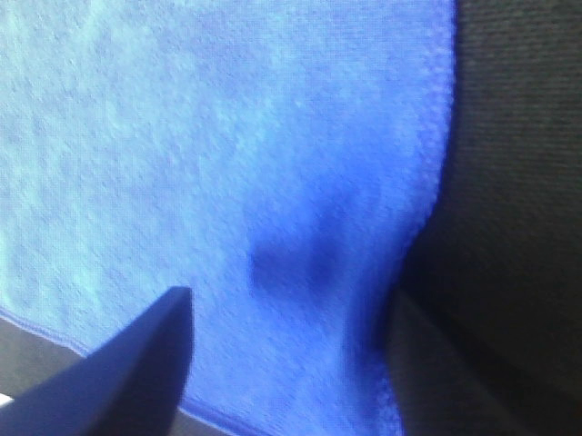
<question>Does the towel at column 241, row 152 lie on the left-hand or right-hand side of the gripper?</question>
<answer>Left, as far as I can tell.</answer>
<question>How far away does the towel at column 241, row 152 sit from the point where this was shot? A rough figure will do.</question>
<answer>Depth: 12 cm.</answer>
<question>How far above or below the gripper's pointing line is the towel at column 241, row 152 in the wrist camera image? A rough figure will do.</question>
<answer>Just 4 cm up.</answer>
